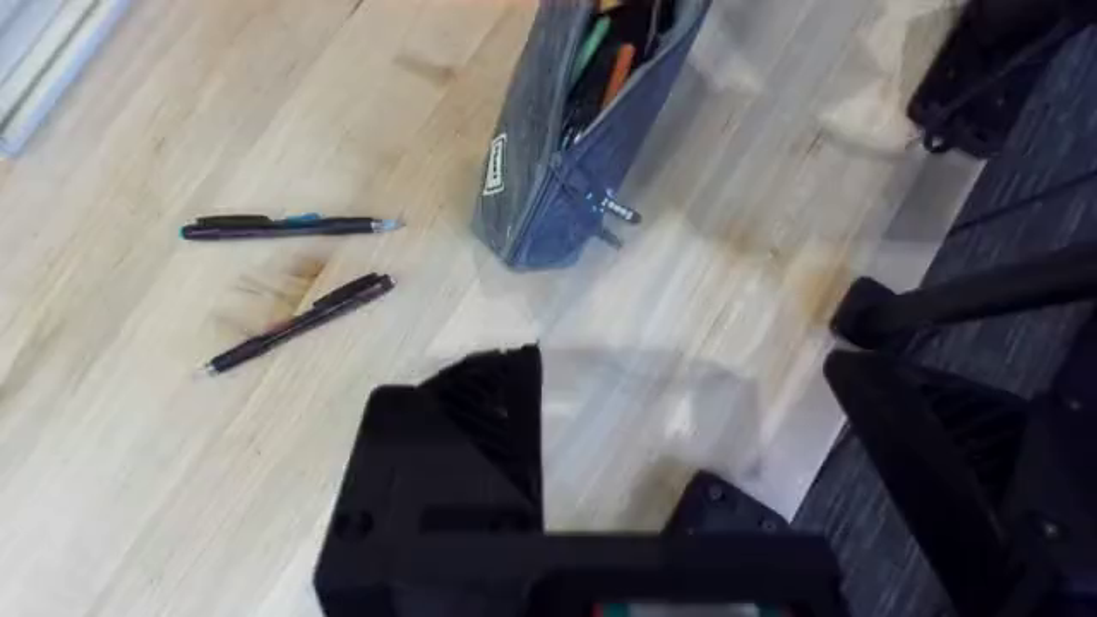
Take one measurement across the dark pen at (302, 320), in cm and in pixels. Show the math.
Actual span: about 13.3 cm
Opposite edges: (205, 369), (389, 277)
Span in the image = sqrt((389 - 205)^2 + (369 - 277)^2) = 206 px
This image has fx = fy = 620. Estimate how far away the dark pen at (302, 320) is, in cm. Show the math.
Distance = focal length * actual span / span in the image = 620 * 13.3 / 206 = 40.0 cm
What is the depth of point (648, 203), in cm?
44.2
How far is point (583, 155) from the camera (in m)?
0.358
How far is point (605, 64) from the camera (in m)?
0.418
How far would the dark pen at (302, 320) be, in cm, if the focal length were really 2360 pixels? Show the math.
Distance = focal length * actual span / span in the image = 2360 * 13.3 / 206 = 152.4 cm
